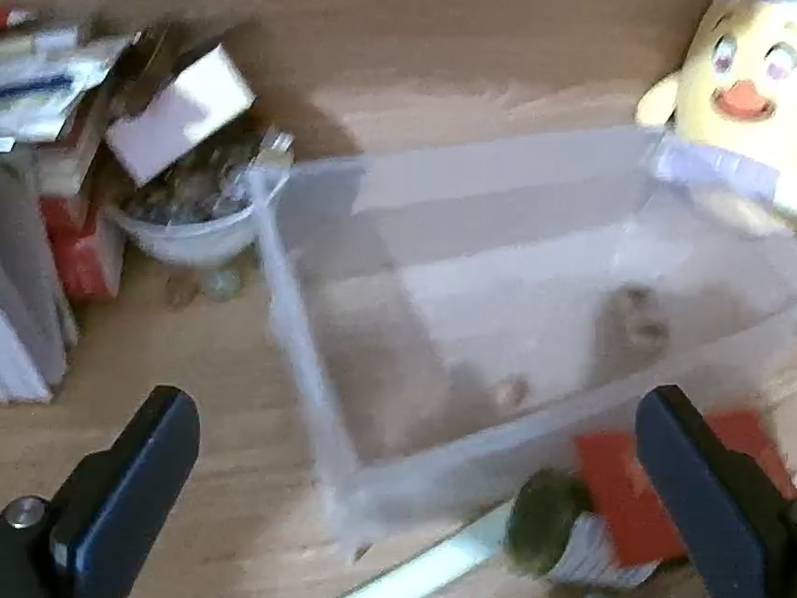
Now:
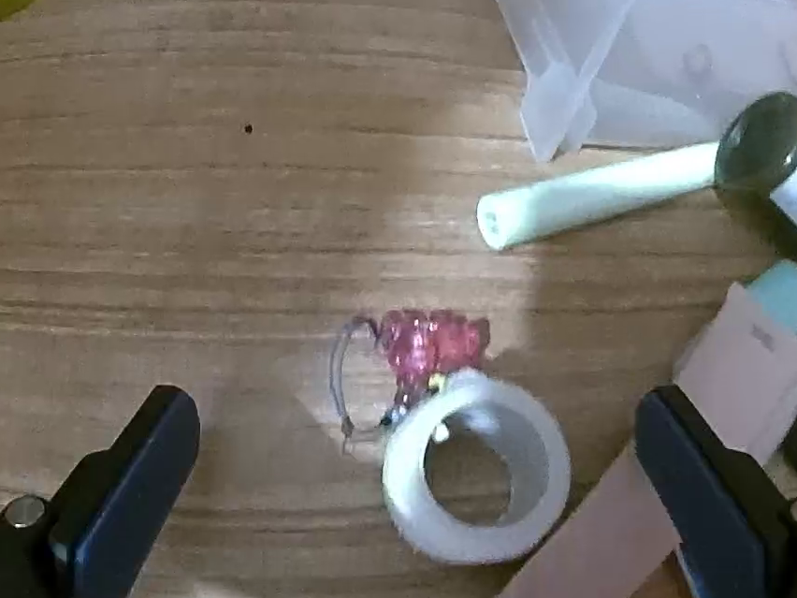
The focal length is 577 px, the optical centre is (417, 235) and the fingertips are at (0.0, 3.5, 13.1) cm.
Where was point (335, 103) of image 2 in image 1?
[179, 539]
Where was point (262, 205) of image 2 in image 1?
out of view
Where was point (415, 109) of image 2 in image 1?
[242, 530]
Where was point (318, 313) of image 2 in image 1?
out of view
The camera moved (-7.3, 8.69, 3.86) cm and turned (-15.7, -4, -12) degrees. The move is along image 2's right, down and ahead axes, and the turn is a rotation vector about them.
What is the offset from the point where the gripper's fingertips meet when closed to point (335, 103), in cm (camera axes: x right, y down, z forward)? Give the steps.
Same point in image 1: (179, 539)
Lens distortion: too large to triangulate
Estimated depth ≈ 18.8 cm
Right of the camera = (x - centre x) · depth / focal length = (335 - 417) · 18.8 / 577 = -2.7 cm
Down from the camera = (y - centre y) · depth / focal length = (103 - 235) · 18.8 / 577 = -4.3 cm
From the fingertips = (right, down, depth) - fingertips = (-2.7, -4.3, 18.8) - (0.0, 3.5, 13.1) = (-2.7, -7.8, 5.7) cm
Between the fingers? no
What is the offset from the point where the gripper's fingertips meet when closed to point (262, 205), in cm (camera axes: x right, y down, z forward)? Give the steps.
Same point in image 1: out of view, so can't triangulate
Estimated depth ≈ 16.1 cm
Right of the camera = (x - centre x) · depth / focal length = (262 - 417) · 16.1 / 577 = -4.3 cm
Down from the camera = (y - centre y) · depth / focal length = (205 - 235) · 16.1 / 577 = -0.8 cm
From the fingertips = (right, down, depth) - fingertips = (-4.3, -0.8, 16.1) - (0.0, 3.5, 13.1) = (-4.3, -4.3, 3.0) cm
Between the fingers? no
